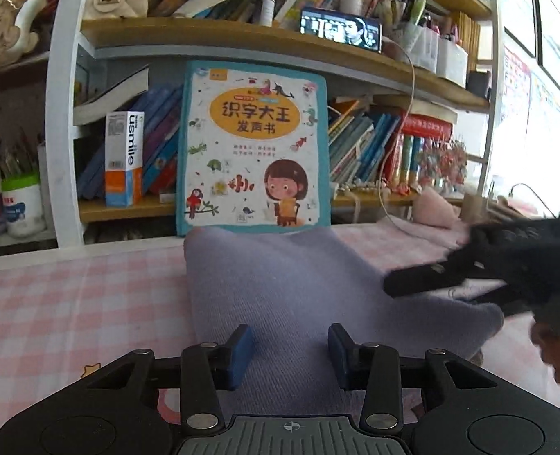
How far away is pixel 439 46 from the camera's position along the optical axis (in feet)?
1.672

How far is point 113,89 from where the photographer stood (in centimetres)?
37.7

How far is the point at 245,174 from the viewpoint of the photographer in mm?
461

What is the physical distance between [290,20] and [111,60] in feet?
1.293

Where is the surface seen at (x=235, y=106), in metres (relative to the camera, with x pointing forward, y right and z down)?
(0.458, -0.071, -0.193)

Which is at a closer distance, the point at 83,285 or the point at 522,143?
the point at 83,285

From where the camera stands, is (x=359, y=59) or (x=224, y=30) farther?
(x=359, y=59)

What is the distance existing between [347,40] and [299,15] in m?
0.102

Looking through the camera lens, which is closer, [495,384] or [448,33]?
[495,384]

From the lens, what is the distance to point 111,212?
41.3 centimetres

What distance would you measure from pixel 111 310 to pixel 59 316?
0.189 ft

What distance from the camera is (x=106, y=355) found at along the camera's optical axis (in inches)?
7.76

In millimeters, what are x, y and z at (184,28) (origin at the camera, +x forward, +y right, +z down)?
(371, -145, -302)

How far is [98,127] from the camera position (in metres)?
0.422

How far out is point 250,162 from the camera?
464 millimetres

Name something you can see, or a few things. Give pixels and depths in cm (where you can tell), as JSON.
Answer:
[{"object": "pink plush", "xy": [436, 213], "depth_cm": 57.8}, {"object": "picture book", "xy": [254, 147], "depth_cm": 46.7}, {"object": "folded lavender cloth", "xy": [292, 287]}, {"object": "white box", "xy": [125, 158], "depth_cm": 39.8}, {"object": "bookshelf", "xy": [219, 45], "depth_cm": 47.9}, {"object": "pink checked tablecloth", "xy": [67, 299], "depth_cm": 25.9}]

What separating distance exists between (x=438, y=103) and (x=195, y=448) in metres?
0.892

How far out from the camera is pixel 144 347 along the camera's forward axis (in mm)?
215
